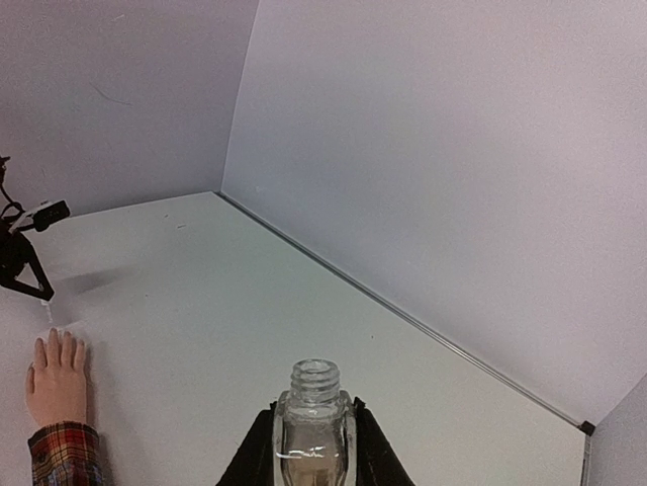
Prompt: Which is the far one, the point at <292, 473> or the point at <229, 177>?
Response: point at <229, 177>

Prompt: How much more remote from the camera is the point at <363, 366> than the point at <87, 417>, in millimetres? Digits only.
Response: 229

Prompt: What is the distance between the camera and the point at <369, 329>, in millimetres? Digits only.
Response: 615

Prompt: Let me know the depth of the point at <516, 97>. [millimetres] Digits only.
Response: 488

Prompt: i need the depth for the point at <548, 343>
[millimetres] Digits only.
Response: 528

